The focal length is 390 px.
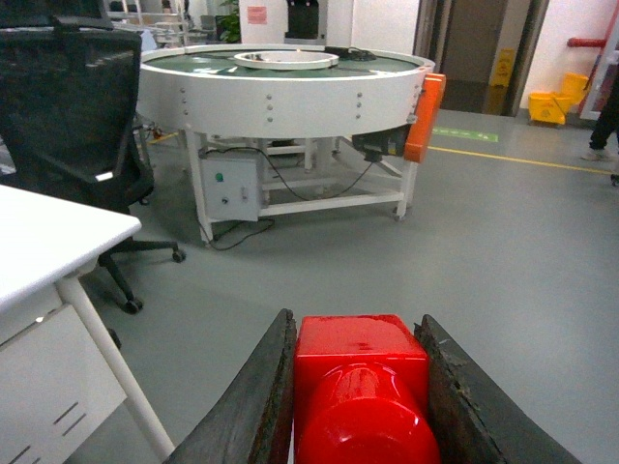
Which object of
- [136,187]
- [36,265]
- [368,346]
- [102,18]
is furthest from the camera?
[136,187]

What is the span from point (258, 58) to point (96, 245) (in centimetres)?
215.3

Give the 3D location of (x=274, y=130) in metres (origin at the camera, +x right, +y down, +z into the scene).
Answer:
(-0.170, -0.465, 1.624)

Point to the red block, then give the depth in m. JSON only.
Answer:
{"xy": [364, 358], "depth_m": 0.085}

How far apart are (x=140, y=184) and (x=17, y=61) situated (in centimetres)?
56.3

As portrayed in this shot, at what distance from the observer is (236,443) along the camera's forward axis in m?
0.062

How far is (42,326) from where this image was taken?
69.5cm

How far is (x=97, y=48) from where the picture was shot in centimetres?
120.9

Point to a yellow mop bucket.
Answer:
(553, 105)

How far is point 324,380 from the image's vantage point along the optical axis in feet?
0.268

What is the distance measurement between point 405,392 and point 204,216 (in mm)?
1933

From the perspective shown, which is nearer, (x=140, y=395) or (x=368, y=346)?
(x=368, y=346)

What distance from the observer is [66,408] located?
74.6 centimetres

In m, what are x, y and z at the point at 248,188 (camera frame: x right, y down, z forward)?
(-0.316, -0.248, 1.844)

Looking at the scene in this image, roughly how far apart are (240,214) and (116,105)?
0.729m

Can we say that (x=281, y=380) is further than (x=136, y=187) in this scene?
No

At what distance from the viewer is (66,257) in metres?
0.583

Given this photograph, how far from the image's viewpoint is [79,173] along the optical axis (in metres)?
1.320

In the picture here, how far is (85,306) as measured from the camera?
2.504 ft
